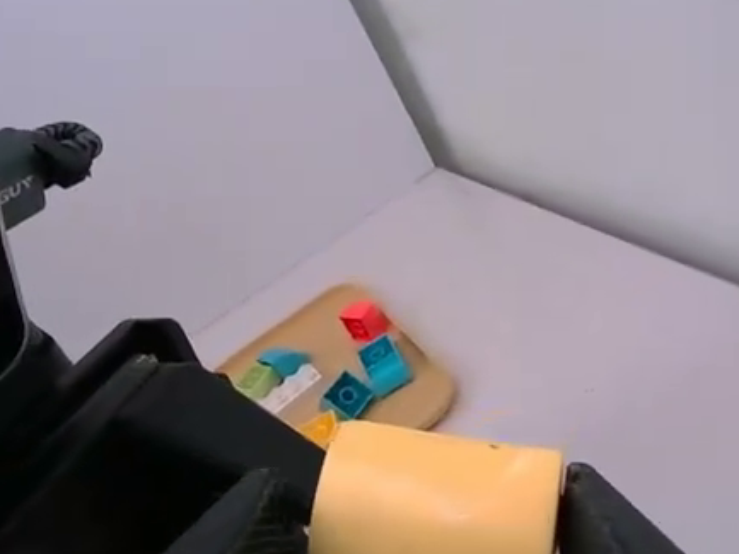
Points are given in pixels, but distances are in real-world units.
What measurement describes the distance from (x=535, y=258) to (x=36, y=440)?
1.740 ft

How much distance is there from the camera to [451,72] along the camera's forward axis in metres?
0.716

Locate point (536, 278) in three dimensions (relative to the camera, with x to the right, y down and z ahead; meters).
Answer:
(0.148, 0.001, 0.582)

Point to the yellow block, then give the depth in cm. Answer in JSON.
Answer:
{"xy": [436, 534], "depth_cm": 8.3}

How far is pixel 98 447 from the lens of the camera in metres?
0.118

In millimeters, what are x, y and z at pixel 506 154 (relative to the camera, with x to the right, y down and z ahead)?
(150, -134, 722)

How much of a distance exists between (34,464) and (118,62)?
2.128 feet

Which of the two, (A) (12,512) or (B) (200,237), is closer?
(A) (12,512)

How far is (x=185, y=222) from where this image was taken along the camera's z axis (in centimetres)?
76.3

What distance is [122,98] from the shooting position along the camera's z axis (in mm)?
696

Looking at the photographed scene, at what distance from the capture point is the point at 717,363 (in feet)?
1.366

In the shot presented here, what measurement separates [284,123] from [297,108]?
24 millimetres

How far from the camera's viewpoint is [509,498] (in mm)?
82

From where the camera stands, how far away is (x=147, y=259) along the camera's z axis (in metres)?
0.758

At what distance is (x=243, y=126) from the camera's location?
757 mm

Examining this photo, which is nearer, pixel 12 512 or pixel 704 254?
pixel 12 512

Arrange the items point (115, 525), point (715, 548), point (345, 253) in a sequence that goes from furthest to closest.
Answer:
point (345, 253) > point (715, 548) > point (115, 525)

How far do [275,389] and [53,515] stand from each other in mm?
511
